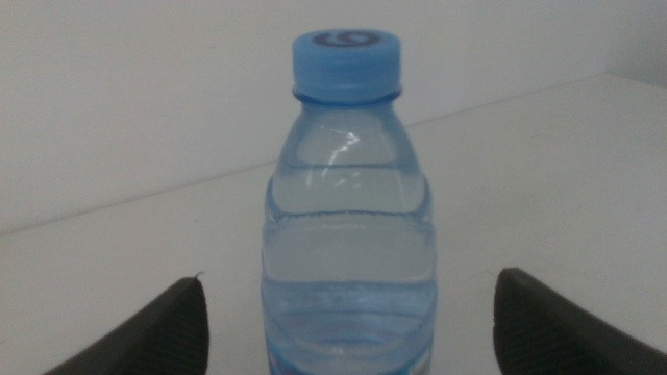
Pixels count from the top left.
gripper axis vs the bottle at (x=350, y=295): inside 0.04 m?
No.
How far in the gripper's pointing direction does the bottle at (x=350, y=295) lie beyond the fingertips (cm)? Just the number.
14.2
